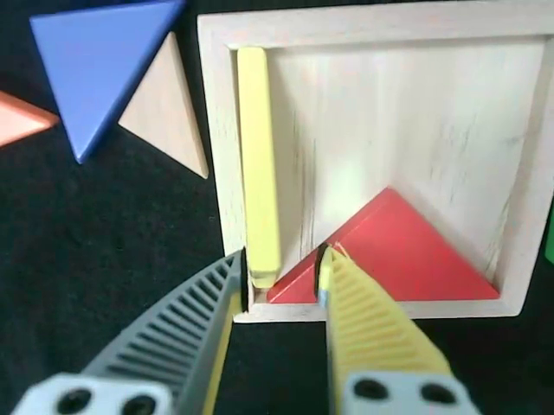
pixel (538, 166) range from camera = 13.4 centimetres.
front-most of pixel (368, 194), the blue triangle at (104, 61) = The blue triangle at (104, 61).
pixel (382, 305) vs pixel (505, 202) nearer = Pixel (382, 305).
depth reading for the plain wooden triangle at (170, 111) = 12.9 centimetres.
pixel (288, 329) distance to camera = 17.4 centimetres.
